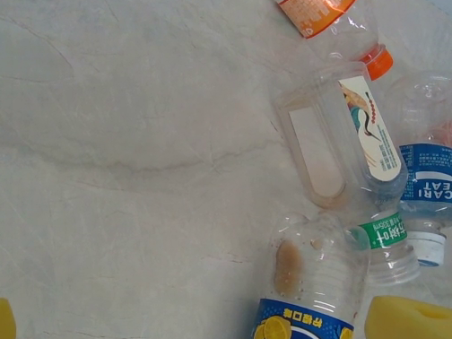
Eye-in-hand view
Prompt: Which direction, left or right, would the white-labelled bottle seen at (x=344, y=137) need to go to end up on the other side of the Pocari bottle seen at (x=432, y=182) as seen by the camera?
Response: right

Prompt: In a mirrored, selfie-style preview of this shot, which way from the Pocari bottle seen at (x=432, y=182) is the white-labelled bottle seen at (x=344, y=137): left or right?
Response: right

